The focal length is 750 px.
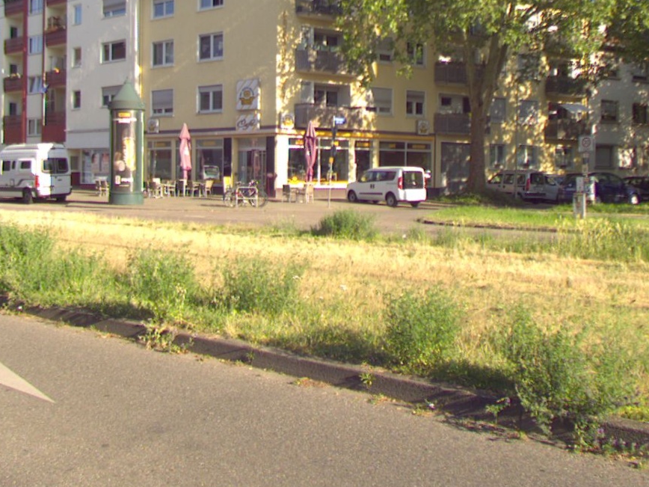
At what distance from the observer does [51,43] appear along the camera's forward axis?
1910 inches

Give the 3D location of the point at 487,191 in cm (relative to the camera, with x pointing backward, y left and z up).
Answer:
(-3940, -838, 270)

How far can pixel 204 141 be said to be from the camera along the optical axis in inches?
1614

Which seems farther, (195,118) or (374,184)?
(195,118)

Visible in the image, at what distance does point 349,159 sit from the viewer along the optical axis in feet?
134

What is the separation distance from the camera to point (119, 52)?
1858 inches

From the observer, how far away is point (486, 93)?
38135 millimetres

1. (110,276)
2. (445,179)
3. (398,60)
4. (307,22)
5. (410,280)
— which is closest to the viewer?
(110,276)

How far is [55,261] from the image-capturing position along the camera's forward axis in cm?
887

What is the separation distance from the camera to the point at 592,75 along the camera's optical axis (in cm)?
4315

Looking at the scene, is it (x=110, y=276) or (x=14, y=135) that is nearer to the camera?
(x=110, y=276)

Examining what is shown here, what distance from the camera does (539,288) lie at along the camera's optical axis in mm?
8706

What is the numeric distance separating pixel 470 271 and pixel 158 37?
37.2 meters

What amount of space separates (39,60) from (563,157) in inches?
1439

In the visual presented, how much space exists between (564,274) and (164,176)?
36.5m

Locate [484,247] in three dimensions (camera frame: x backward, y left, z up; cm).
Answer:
(-1304, -271, -6)

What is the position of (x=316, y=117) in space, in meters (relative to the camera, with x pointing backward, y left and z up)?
(-38.32, 0.41, 6.33)

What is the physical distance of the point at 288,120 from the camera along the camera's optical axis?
37998mm

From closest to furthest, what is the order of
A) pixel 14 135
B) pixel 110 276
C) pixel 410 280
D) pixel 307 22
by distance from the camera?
pixel 110 276
pixel 410 280
pixel 307 22
pixel 14 135

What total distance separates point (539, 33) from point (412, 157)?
10.1 meters

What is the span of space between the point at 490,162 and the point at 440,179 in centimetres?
430

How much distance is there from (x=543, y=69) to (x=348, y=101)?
11.0 meters

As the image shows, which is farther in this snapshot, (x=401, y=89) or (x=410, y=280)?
(x=401, y=89)
